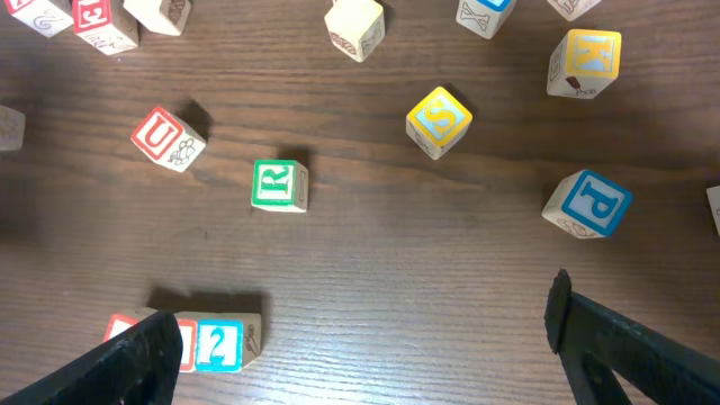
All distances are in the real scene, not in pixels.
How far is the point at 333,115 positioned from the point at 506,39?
13.5 centimetres

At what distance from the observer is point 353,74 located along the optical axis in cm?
26.9

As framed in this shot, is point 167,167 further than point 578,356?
Yes

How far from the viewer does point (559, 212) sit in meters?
0.21

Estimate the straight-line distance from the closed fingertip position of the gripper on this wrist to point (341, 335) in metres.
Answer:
0.16

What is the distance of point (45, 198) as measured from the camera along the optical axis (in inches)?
11.23

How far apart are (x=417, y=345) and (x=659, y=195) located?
18.2 centimetres

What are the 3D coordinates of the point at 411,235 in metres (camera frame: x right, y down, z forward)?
(0.037, 0.023, 0.246)

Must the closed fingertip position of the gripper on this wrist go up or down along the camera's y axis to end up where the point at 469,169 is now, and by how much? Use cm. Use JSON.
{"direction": "up", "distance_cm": 5.6}

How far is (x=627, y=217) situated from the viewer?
0.758 feet

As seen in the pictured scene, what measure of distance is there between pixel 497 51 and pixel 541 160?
3.32 inches

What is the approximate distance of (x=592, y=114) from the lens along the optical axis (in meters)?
0.24

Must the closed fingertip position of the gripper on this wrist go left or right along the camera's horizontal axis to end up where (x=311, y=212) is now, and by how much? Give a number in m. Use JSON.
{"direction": "left", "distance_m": 0.032}

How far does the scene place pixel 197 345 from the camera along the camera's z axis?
0.22 m

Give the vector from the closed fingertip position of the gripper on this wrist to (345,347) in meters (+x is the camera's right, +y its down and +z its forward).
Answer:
(-0.007, 0.062, 0.146)

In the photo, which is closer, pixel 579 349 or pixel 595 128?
pixel 579 349

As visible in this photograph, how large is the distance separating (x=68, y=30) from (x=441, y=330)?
15.12 inches

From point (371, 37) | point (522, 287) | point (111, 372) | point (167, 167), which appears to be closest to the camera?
point (111, 372)

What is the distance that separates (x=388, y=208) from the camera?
0.822 feet

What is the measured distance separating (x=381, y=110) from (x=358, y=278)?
11.9 cm

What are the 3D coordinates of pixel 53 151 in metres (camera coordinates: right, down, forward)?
(-0.244, -0.040, 0.291)

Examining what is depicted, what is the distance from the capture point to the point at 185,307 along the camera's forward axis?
0.26 meters

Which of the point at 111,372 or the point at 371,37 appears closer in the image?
the point at 111,372

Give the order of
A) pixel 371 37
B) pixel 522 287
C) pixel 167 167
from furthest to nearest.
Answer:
1. pixel 167 167
2. pixel 371 37
3. pixel 522 287

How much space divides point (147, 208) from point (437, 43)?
247 millimetres

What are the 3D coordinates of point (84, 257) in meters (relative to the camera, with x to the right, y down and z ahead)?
(-0.205, 0.043, 0.273)

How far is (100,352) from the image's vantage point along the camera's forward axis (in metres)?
0.07
